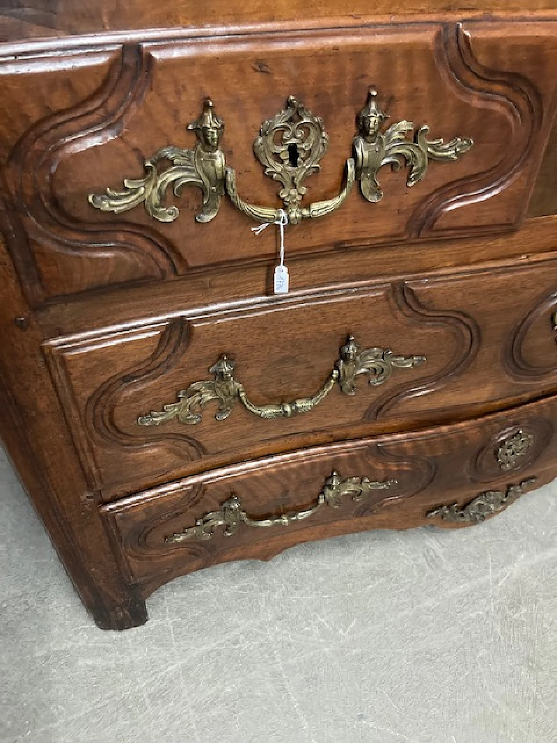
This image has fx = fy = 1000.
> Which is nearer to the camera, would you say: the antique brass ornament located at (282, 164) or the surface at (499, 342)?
the antique brass ornament located at (282, 164)
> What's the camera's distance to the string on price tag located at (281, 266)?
805 mm
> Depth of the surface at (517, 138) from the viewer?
784 mm
